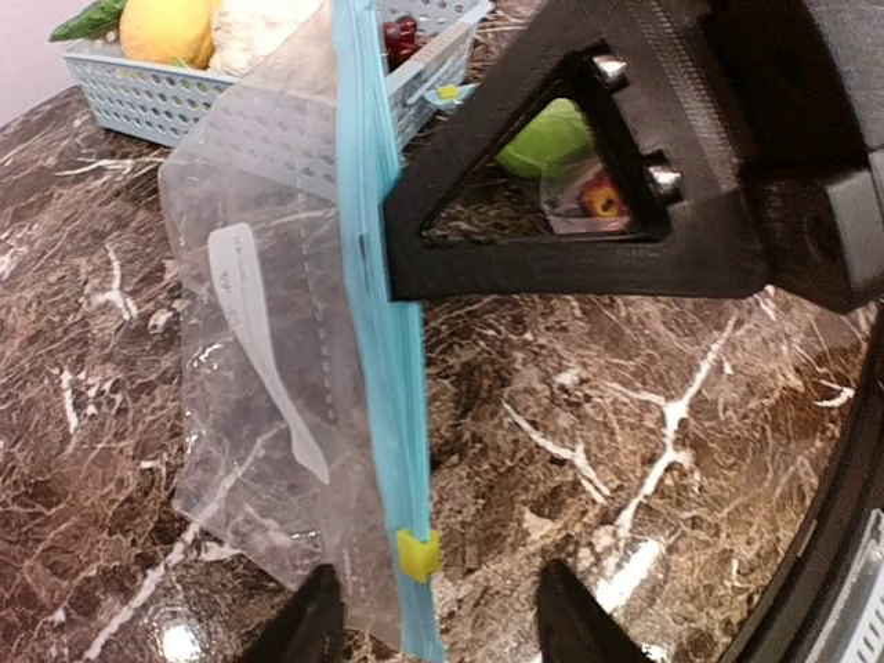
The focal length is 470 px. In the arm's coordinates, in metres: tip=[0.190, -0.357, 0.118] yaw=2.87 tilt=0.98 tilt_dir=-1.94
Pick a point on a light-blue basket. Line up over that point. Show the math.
Light-blue basket: pixel (138, 98)
Spot straight below the gripper: (430, 586)
Error right in the image: about -0.202 m
Error up in the image: about 0.280 m
Image right, in the arm's axes = (cos(yaw), sin(yaw)) = (cos(2.87), sin(2.87)) = (-0.963, 0.268)
Image up, in the arm's axes = (-sin(yaw), cos(yaw)) = (-0.268, -0.963)
Move = error right * image right + error up * image up = -0.202 * (-0.963, 0.268) + 0.280 * (-0.268, -0.963) = (0.119, -0.324) m
Goal = tip + move = (0.190, -0.357) + (0.119, -0.324) = (0.309, -0.681) m
Length of the move = sqrt(0.119^2 + (-0.324)^2) = 0.345 m
Lined up to begin with (within 0.02 m)? 0.345 >= 0.02, so no
